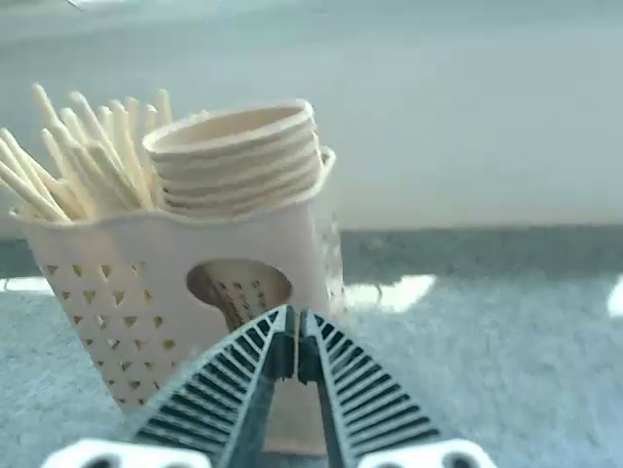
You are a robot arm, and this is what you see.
Input: From the camera, how far is pixel (503, 368)? (in centimeters) Round it.
Output: 28
Input: which is deeper pixel (22, 304) or pixel (279, 398)
Output: pixel (22, 304)
Input: I'd like the distance from the camera to pixel (37, 315). (in centimeters) Round it.
Output: 41
Input: For pixel (584, 387) and pixel (561, 101), which is farther from the camera?
Output: pixel (561, 101)
Input: Estimate depth: pixel (418, 333). (in centimeters) Round it.
Output: 32
Input: If you stretched a string from pixel (37, 315) straight to pixel (584, 387), how long would it be? (in centimeters) Round it.
Output: 45
Input: What is the true 3D distance from pixel (561, 101) to pixel (503, 368)? (in centimeters) Round it.
Output: 25
